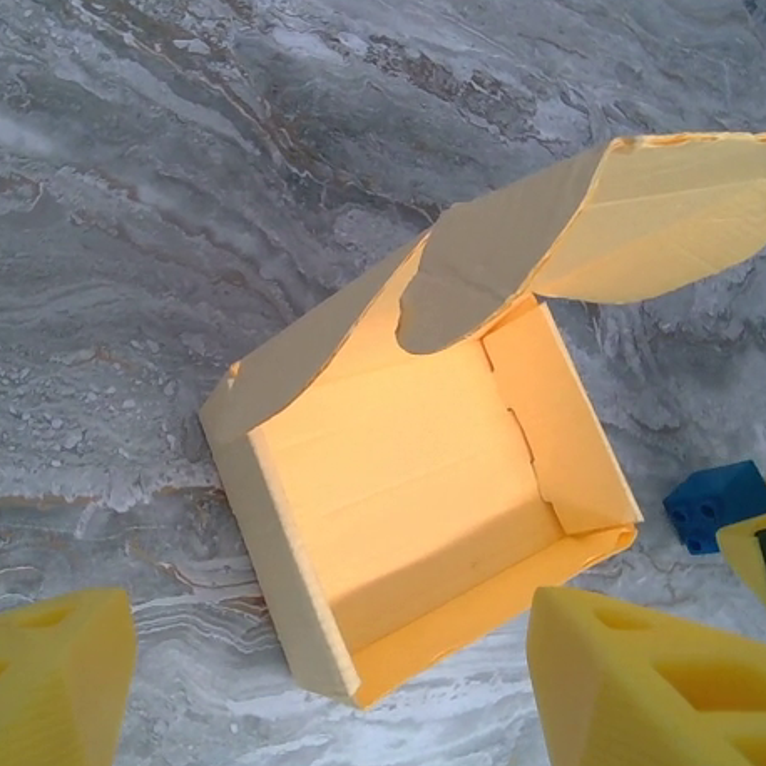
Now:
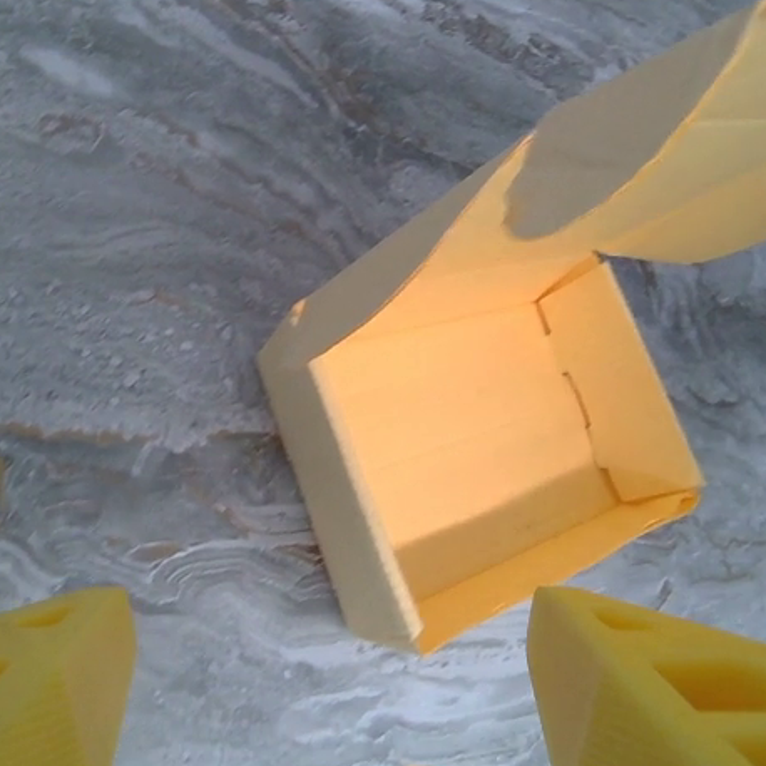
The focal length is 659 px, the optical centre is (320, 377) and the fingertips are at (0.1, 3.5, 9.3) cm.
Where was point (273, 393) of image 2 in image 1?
[214, 451]
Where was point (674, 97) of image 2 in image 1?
[536, 226]
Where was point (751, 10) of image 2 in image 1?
[604, 149]
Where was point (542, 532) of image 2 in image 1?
[488, 569]
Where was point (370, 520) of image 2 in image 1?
[306, 578]
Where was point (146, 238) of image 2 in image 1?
[86, 296]
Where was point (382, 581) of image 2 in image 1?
[320, 638]
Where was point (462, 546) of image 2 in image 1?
[407, 588]
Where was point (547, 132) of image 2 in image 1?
[439, 240]
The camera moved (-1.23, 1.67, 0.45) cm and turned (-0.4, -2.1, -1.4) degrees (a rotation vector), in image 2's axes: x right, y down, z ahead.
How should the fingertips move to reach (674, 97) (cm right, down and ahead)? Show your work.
Same point in image 1: (536, 226)
Lens distortion: small
Corrected for the turn = (536, 226) rotated by (0.4, 2.1, 1.4) degrees = (567, 225)
Disparity in y = 225 − 97 = 128 px
Pixels from centre = 225 − 377 = -152 px
Depth = (focal length × move down − pixels from centre × move ahead) / disparity = (659 × 1.67 − (-152) × 0.45) / 128 = (1100.53 − (-68.4)) / 128 = 1168.93 / 128 = 9.1 cm
Right of the camera = (x − centre x) × depth / focal length = (674 − 320) × 9.1 / 659 = 4.9 cm
Down from the camera = (y − centre y) × depth / focal length = (97 − 377) × 9.1 / 659 = -3.9 cm
Offset = (right, down, depth) − fingertips = (4.9, -3.9, 9.1) − (0.1, 3.5, 9.3) = (4.8, -7.4, -0.2) cm
Between the fingers? no
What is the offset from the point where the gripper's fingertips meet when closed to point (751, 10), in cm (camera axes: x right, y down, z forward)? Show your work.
Same point in image 1: (604, 149)
Lens distortion: small
Corrected for the turn = (604, 149) rotated by (0.4, 2.1, 1.4) degrees = (640, 147)
Disparity in y = 147 − 10 = 137 px
Pixels from centre = 147 − 377 = -230 px
Depth = (focal length × move down − pixels from centre × move ahead) / disparity = (659 × 1.67 − (-230) × 0.45) / 137 = (1100.53 − (-103.5)) / 137 = 1204.03 / 137 = 8.8 cm
Right of the camera = (x − centre x) × depth / focal length = (751 − 320) × 8.8 / 659 = 5.8 cm
Down from the camera = (y − centre y) × depth / focal length = (10 − 377) × 8.8 / 659 = -4.9 cm
Offset = (right, down, depth) − fingertips = (5.8, -4.9, 8.8) − (0.1, 3.5, 9.3) = (5.7, -8.4, -0.5) cm
Between the fingers? no
